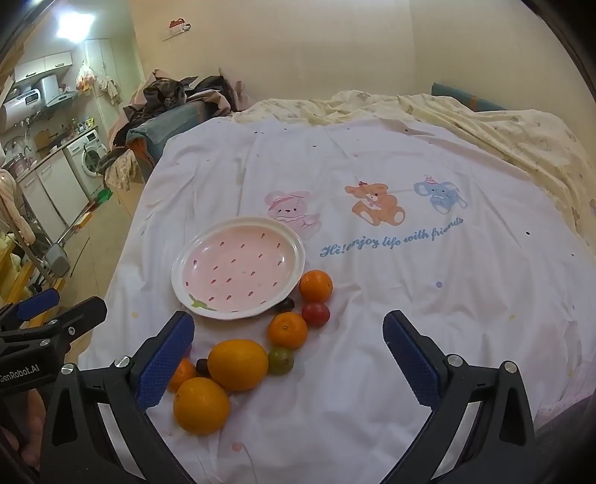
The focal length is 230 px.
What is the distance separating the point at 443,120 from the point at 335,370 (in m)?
1.006

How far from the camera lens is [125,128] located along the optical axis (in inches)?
25.06

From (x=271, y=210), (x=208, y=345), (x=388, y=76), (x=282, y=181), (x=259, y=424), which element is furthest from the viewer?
(x=388, y=76)

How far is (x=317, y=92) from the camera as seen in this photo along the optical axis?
1.362 m

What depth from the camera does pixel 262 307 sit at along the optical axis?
262mm

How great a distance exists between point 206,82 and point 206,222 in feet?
3.952

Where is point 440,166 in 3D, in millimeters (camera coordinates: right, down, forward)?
(401, -216, 485)

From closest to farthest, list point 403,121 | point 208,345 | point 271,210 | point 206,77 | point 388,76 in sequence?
point 208,345
point 271,210
point 403,121
point 206,77
point 388,76

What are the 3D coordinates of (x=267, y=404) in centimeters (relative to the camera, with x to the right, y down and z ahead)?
(-2.2, 15.9, 19.4)

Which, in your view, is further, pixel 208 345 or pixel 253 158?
pixel 253 158

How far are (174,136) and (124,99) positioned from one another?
2799 millimetres

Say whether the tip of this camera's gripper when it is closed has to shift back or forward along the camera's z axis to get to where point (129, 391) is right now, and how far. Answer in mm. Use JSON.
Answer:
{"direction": "back", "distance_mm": 81}

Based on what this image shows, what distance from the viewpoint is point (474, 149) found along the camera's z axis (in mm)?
512

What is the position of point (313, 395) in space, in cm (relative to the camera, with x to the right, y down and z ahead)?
(2.4, 14.8, 19.6)

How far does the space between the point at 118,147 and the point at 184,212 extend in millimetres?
601

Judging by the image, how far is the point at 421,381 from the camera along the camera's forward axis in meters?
0.065

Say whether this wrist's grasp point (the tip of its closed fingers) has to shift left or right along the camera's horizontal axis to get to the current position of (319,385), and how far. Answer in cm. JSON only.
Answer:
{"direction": "right", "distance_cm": 3.0}

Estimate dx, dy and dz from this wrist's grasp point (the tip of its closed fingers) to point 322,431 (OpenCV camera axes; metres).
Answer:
(0.030, 0.133, 0.032)

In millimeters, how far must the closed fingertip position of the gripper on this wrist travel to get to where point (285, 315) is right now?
130

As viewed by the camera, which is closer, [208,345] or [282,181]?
[208,345]

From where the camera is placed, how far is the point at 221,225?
388 mm

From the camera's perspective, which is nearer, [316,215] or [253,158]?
[316,215]

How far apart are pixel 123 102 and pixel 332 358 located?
3485mm

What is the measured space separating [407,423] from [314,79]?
1.778 meters

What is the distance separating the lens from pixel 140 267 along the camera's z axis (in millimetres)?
317

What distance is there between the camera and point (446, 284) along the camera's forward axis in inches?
10.38

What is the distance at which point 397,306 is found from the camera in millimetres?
261
